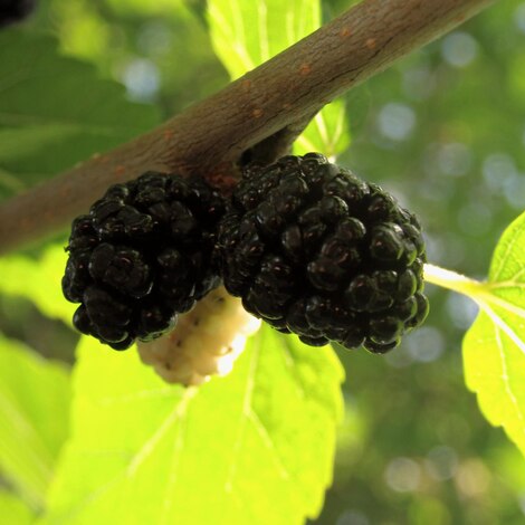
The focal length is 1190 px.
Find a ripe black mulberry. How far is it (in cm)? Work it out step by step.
Location: (324, 256)
Opposite edges: (232, 196), (422, 318)
Apparent size = √((422 - 232)² + (318 - 196)²) = 226 px
Real size ≈ 2.0 cm
Distance from the camera = focal length · real size / apparent size = 1190 · 2.0 / 226 = 10.5 cm
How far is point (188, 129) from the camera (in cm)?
11.1
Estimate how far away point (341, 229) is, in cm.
10.3
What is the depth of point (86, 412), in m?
0.141
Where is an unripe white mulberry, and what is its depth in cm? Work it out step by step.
Location: (201, 341)
Opposite edges: (155, 371), (246, 312)
Apparent size = √((246 - 155)² + (371 - 312)²) = 108 px
Real size ≈ 1.1 cm
Distance from the camera = focal length · real size / apparent size = 1190 · 1.1 / 108 = 12.1 cm
